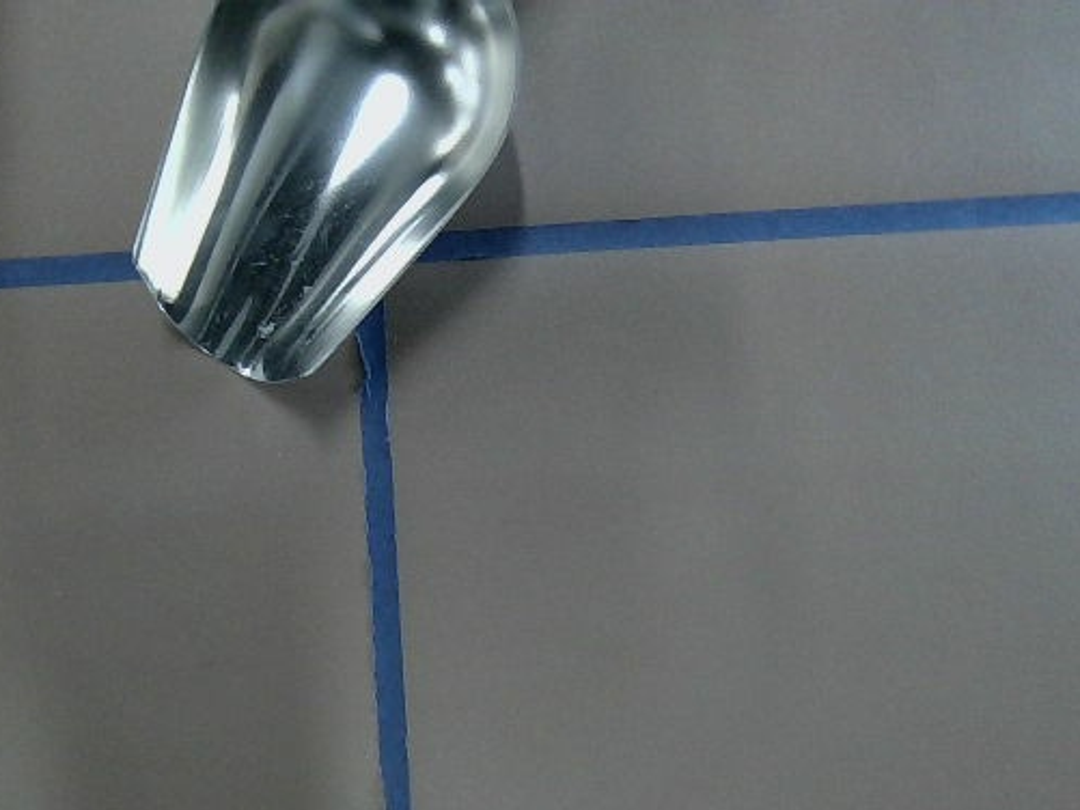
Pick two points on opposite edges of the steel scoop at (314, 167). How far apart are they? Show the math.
Real size ≈ 9.2 cm
Edges: (174, 121), (453, 213)
Size in pixels = √((453 − 174)² + (213 − 121)²) = 294 px
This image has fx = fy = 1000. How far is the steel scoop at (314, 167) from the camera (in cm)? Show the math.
Depth = focal length × real size / size in pixels = 1000 × 9.2 / 294 = 31.3 cm
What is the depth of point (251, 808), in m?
0.347
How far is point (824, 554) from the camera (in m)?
0.340
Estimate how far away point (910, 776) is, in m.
0.341
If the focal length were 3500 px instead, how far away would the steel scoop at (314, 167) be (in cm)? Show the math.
Depth = focal length × real size / size in pixels = 3500 × 9.2 / 294 = 109.5 cm
